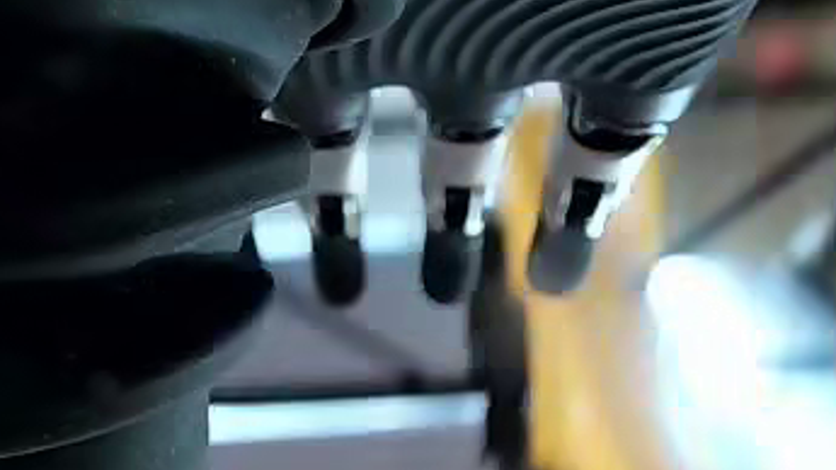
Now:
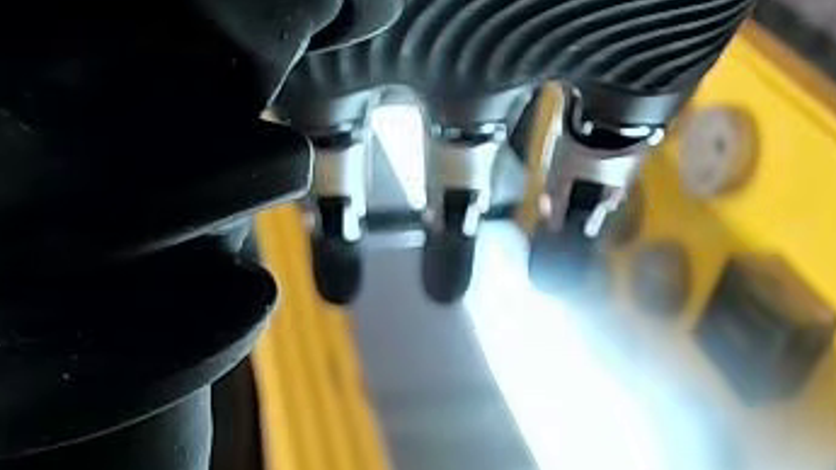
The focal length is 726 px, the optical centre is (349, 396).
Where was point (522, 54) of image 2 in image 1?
on the gripper
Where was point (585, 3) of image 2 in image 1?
on the gripper
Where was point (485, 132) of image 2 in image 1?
on the gripper
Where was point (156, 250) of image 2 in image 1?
on the gripper
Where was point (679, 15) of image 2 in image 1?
on the gripper
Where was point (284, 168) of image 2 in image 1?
on the gripper
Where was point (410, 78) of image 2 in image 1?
on the gripper
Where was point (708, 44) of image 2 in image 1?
on the gripper
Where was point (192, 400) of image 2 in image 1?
on the gripper
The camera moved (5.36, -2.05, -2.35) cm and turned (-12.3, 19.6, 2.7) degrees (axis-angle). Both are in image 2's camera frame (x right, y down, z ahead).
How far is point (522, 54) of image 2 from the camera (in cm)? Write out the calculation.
Same point in image 1: it moves with the camera, so can't triangulate
Depth by eye ≈ 10.2 cm
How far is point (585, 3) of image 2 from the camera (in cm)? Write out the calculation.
Same point in image 1: it moves with the camera, so can't triangulate
Depth by eye ≈ 9.4 cm
